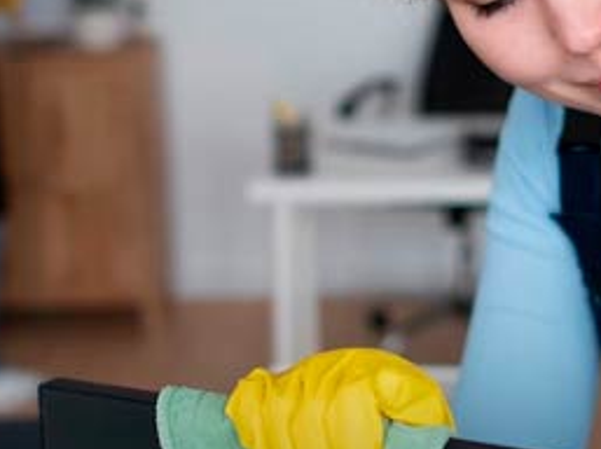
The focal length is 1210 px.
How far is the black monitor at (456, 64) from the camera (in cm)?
266.0
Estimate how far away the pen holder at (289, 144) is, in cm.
208.8
